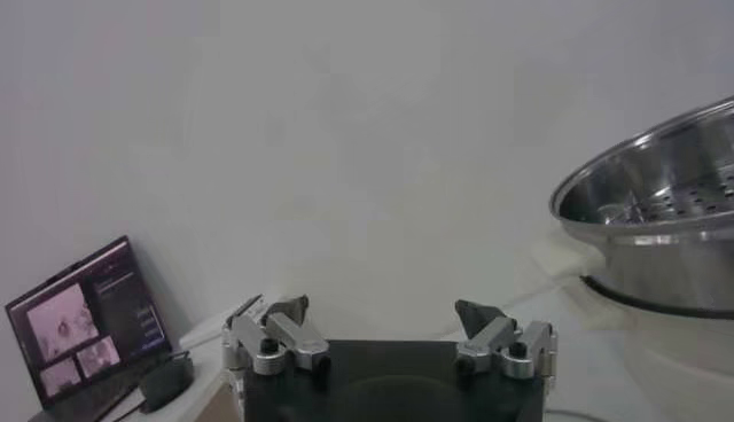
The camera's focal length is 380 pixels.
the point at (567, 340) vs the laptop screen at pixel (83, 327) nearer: The point at (567, 340)
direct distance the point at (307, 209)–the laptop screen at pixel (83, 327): 55.5cm
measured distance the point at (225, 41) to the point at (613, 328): 71.1cm
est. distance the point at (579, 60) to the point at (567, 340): 42.3cm
